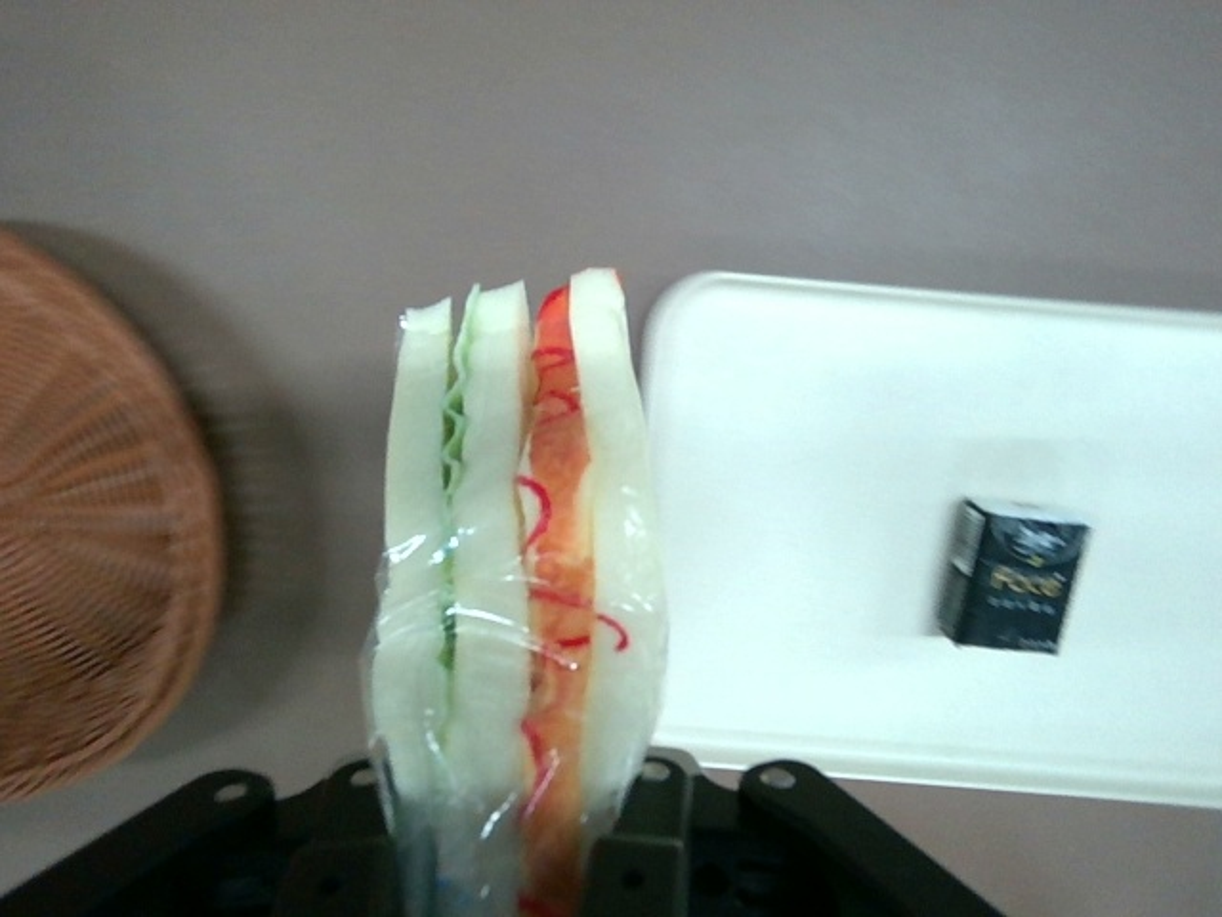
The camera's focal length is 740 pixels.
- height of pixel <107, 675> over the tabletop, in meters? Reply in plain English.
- Relative to the tabletop, the height of pixel <107, 675> is 0.019 m.
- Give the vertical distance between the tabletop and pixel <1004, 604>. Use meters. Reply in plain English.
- Measured up from the tabletop, pixel <1004, 604> is at 0.026 m.
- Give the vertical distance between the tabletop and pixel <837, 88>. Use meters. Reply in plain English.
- Measured up from the tabletop, pixel <837, 88> is at 0.000 m.
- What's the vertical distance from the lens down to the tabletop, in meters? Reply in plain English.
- The lens's height over the tabletop is 0.372 m.
